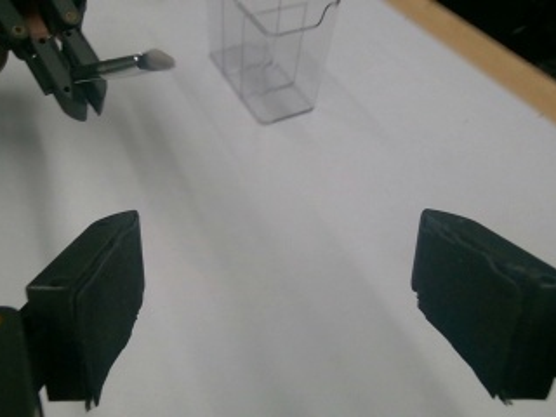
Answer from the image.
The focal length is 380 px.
[request] From where this photo was taken, how far away is the spot at pixel (x=348, y=348)?
A) 0.235 meters
B) 0.498 meters
C) 0.110 meters
D) 1.059 meters
[reply] A
[request] Estimate depth: the spot at pixel (x=223, y=383).
A) 0.087 meters
B) 0.335 meters
C) 0.214 meters
D) 0.136 meters
[reply] C
[request] How far apart are the spot at pixel (x=423, y=367) and the spot at pixel (x=348, y=348) in real space, point to point?
A) 0.204 meters
B) 0.096 meters
C) 0.045 meters
D) 0.021 meters
[reply] C
[request] Give the depth of the spot at pixel (x=400, y=94) relative to the camera.
A) 0.093 meters
B) 0.391 meters
C) 0.191 meters
[reply] B
[request] What's the camera's distance to the spot at pixel (x=423, y=367)?
A) 0.368 meters
B) 0.148 meters
C) 0.580 meters
D) 0.234 meters
[reply] D
[request] Give me the direct distance from the spot at pixel (x=546, y=70) to the spot at pixel (x=522, y=339).
A) 3.843 meters
B) 1.971 meters
[reply] B
[request] How far from the camera would you say the spot at pixel (x=546, y=70) is?
A) 1.633 meters
B) 2.460 meters
[reply] A
